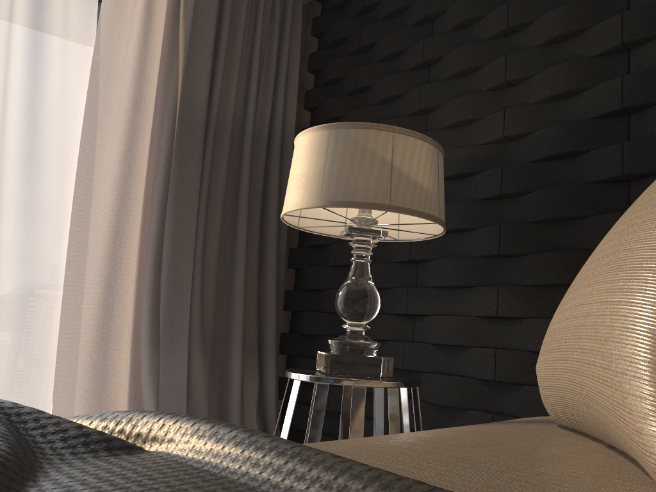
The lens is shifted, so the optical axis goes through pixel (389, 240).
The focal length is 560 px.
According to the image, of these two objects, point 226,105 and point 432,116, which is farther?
point 226,105

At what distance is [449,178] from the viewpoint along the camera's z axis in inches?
81.0

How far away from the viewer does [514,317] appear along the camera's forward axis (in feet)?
5.76

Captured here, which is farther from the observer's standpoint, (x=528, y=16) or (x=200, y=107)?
(x=200, y=107)

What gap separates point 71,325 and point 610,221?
1.83m

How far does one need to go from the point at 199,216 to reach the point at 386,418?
1134mm

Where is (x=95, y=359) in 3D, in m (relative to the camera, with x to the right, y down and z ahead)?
(-1.06, 0.43, 2.04)

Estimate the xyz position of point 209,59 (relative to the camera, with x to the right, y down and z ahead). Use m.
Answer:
(-0.79, -0.79, 2.45)

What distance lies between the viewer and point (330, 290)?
95.1 inches

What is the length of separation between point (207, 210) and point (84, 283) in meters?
0.58

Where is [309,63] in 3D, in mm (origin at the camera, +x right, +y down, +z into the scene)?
(-406, -889, 2834)

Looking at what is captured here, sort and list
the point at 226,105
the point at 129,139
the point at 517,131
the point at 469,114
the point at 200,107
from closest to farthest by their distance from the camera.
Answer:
the point at 517,131, the point at 469,114, the point at 129,139, the point at 200,107, the point at 226,105

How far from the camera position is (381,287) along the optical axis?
2189 millimetres

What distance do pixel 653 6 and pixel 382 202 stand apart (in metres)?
0.98

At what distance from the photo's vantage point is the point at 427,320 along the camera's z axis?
2018 mm

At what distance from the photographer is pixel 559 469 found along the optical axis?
1.40 feet

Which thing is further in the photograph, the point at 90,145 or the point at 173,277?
the point at 173,277

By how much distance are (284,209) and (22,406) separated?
1166 mm

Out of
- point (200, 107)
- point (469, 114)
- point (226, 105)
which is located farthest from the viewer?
point (226, 105)

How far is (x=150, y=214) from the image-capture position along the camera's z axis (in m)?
2.18

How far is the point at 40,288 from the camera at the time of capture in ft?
6.38

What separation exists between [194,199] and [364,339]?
3.95 feet

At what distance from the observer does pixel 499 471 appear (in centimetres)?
41
